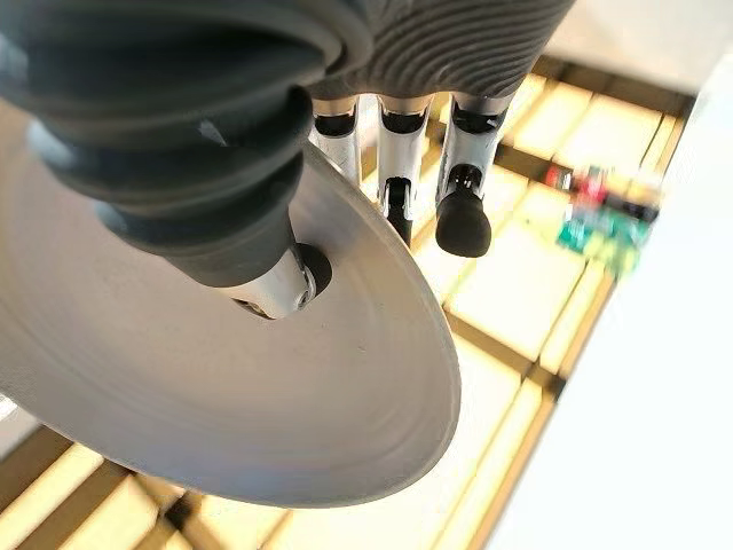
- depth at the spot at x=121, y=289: 175 millimetres.
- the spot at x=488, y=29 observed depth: 75 millimetres.
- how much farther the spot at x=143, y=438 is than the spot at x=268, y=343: 28 millimetres.
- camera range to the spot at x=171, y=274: 169 millimetres.
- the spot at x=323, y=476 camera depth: 195 millimetres.
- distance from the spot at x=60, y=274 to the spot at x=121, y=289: 26 millimetres.
